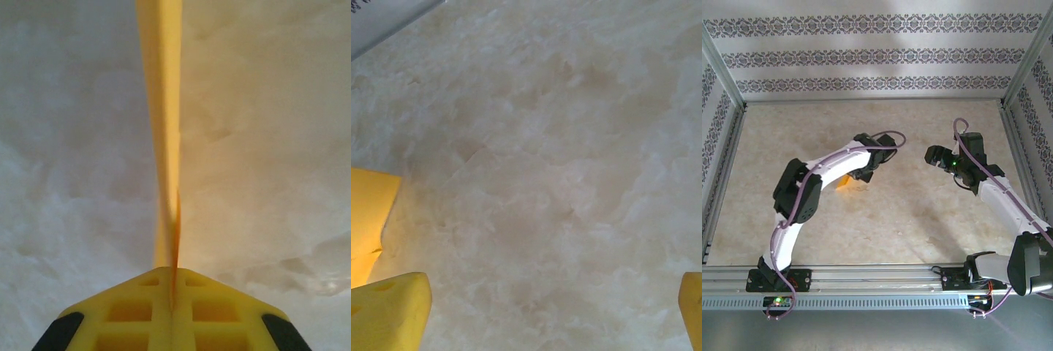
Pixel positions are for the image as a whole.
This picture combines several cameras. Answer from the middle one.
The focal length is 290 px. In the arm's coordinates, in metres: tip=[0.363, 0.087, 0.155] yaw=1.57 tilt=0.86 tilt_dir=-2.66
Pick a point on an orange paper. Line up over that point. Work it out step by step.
Orange paper: pixel (359, 212)
Going straight down, the gripper lands at: (644, 272)
Offset right in the picture ≈ -0.304 m
Offset up in the picture ≈ 0.062 m
Picture right, in the arm's axes = (cos(yaw), sin(yaw)) = (cos(1.57), sin(1.57)) = (0.001, 1.000)
Picture up, in the arm's axes = (-sin(yaw), cos(yaw)) = (-1.000, 0.001)
Move = offset right × picture right + offset up × picture up = -0.304 × (0.001, 1.000) + 0.062 × (-1.000, 0.001) = (-0.062, -0.304) m
Goal = tip + move = (0.363, 0.087) + (-0.062, -0.304) = (0.301, -0.217) m
Distance to move = √((-0.062)² + (-0.304)²) = 0.310 m
Lined up before moving (within 0.02 m)? 0.310 ≥ 0.02, so no
